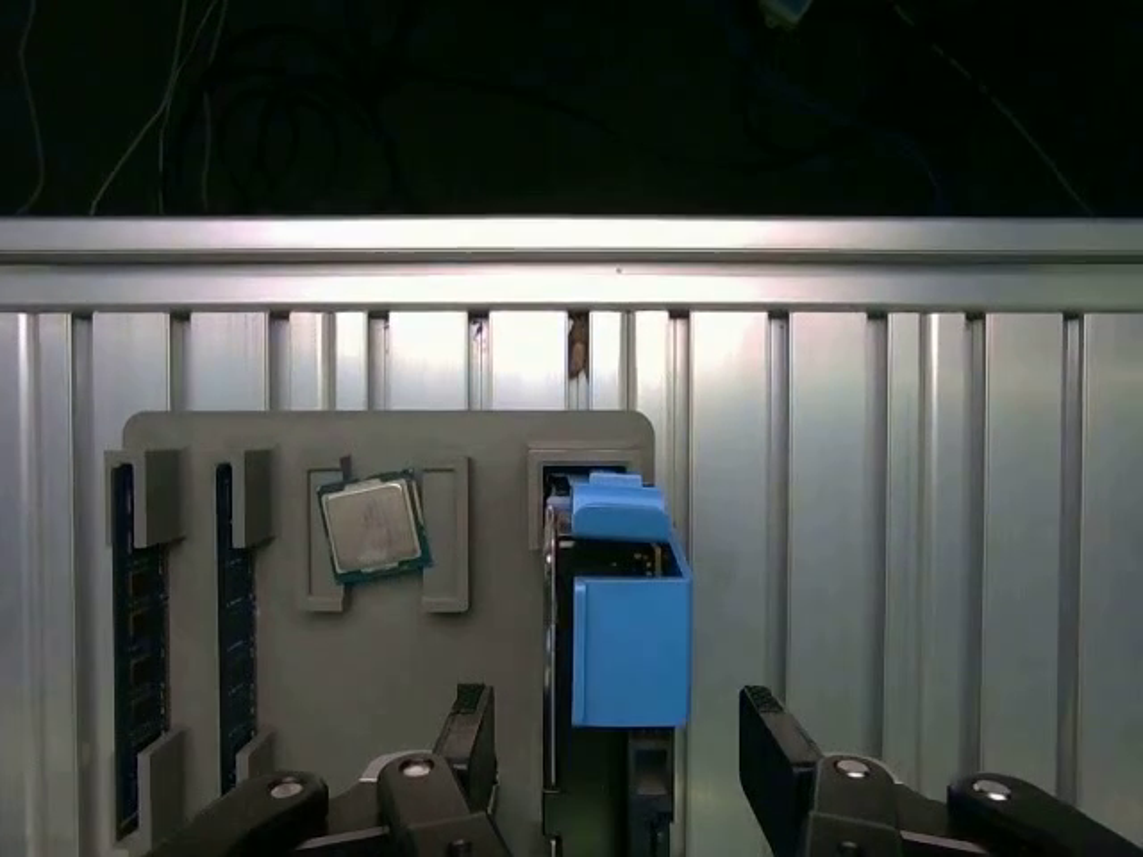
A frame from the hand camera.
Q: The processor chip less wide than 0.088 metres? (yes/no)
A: yes
